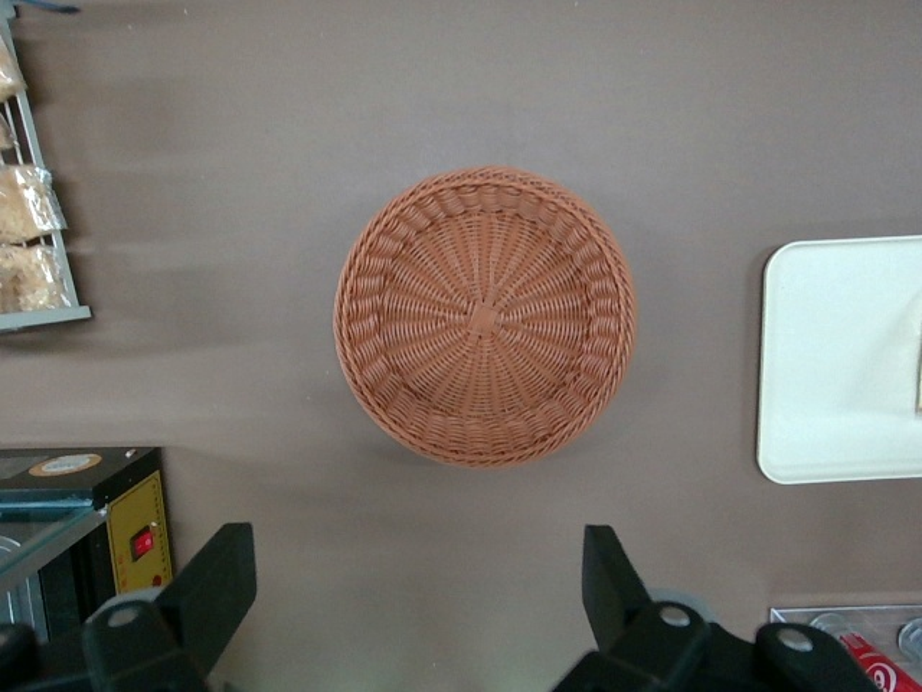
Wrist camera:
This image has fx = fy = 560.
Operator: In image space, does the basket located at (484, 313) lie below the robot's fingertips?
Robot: No.
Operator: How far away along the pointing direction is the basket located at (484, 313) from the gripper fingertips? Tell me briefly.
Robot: The approach-axis offset between the TCP and the basket located at (484, 313) is 0.430 meters.
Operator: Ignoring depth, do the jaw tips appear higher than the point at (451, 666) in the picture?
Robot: Yes.
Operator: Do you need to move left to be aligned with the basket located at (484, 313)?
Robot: No
